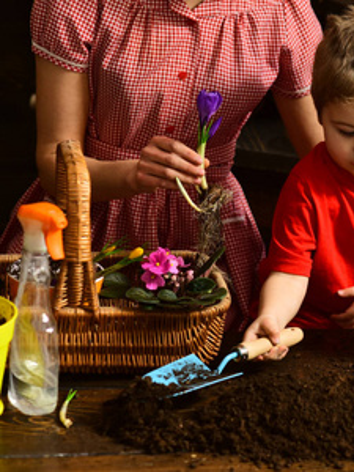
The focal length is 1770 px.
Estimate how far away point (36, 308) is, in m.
2.042
